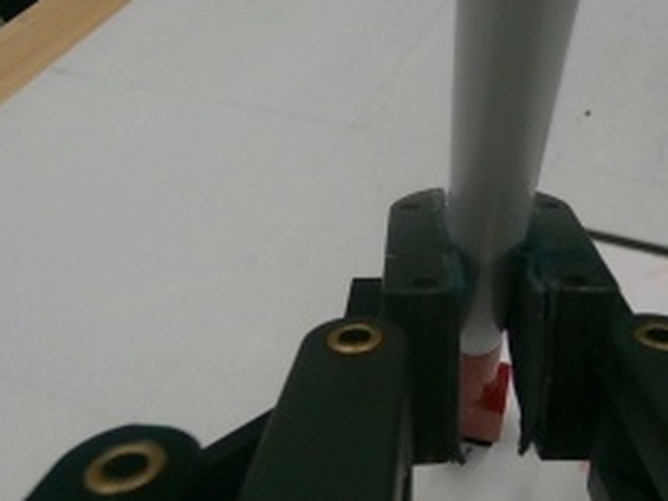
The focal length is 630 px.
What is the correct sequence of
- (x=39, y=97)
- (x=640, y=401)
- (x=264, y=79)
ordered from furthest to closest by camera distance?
(x=39, y=97), (x=264, y=79), (x=640, y=401)

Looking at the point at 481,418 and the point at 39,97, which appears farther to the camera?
the point at 39,97

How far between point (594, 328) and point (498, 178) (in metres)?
0.02

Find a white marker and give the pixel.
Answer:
[510,114]

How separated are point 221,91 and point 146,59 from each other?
5.0 cm

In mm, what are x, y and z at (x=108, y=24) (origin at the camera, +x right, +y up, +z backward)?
(-102, 104, -317)

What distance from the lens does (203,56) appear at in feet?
0.92

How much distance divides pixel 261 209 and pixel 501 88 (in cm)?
14.4

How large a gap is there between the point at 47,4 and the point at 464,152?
0.37 meters

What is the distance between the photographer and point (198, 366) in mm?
173

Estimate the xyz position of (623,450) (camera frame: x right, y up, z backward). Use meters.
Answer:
(0.035, -0.024, -0.071)

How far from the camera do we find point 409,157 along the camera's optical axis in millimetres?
207

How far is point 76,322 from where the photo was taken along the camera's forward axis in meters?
0.19

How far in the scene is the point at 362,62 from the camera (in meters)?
0.25

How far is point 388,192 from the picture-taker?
0.20m

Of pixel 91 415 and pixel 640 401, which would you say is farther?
pixel 91 415

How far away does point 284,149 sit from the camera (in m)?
0.23

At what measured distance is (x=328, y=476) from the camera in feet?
0.18
